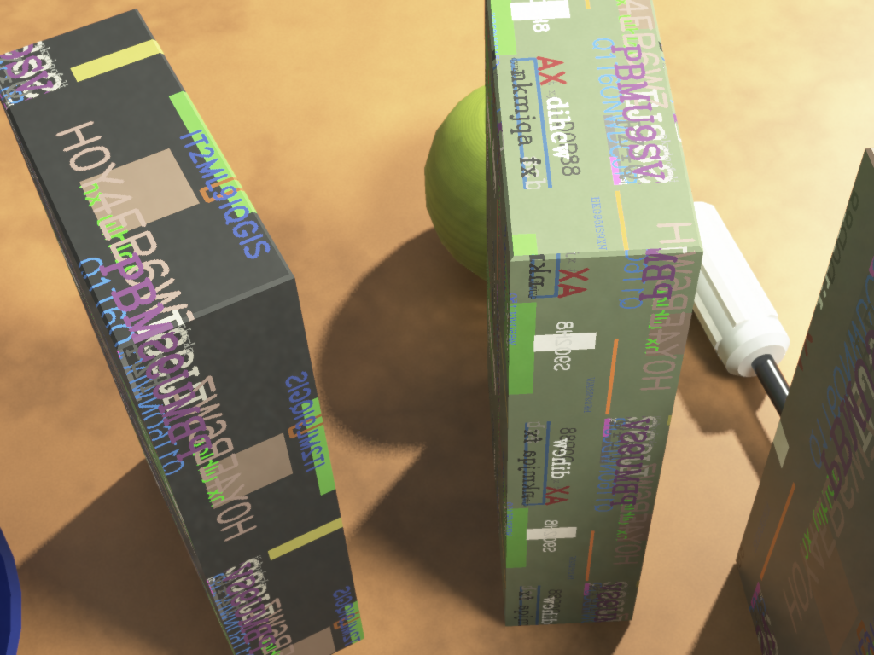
1. i need the depth for the box near x=581, y=297
(Unit: meters) Format: JSON
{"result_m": 0.280}
2. Distance of the screwdriver near x=737, y=310 from the lens, in meters? Format: JSON
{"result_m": 0.451}
3. Camera distance of point x=241, y=478, in meters? Format: JSON
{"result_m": 0.313}
